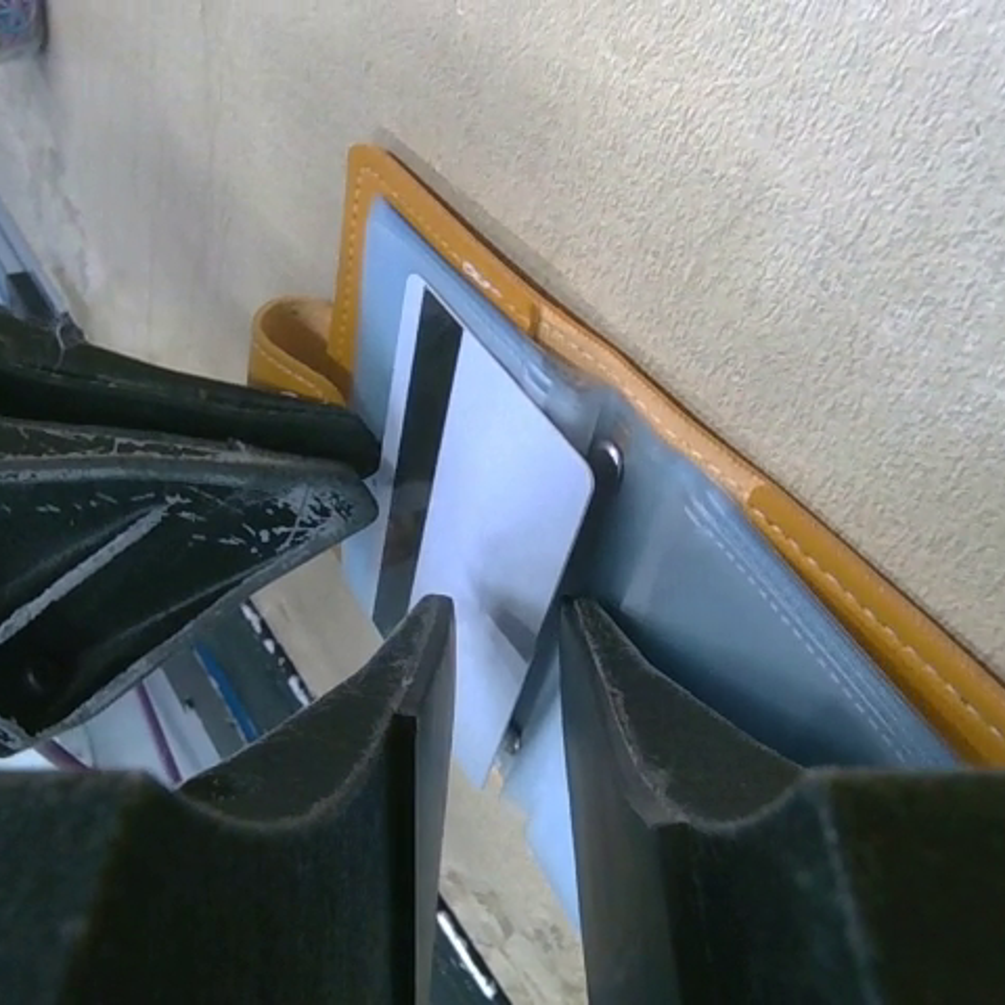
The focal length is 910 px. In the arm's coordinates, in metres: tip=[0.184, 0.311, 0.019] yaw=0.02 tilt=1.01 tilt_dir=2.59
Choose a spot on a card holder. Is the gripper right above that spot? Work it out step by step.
Card holder: at (861, 689)
Where the gripper would land: (521, 605)
Error right in the image ≈ 0.060 m
Error up in the image ≈ 0.015 m (measured parallel to the ground, though from here the point appears below the landing spot)
Image right, in the arm's axes = (cos(yaw), sin(yaw)) = (cos(0.02), sin(0.02)) = (1.000, 0.020)
Image up, in the arm's axes = (-sin(yaw), cos(yaw)) = (-0.020, 1.000)
Move = error right × image right + error up × image up = 0.060 × (1.000, 0.020) + 0.015 × (-0.020, 1.000) = (0.060, 0.016) m
New position = tip + move = (0.184, 0.311) + (0.060, 0.016) = (0.244, 0.327) m
Distance to move = √(0.060² + 0.016²) = 0.062 m
Lined up (within 0.02 m)? 0.062 ≥ 0.02, so no
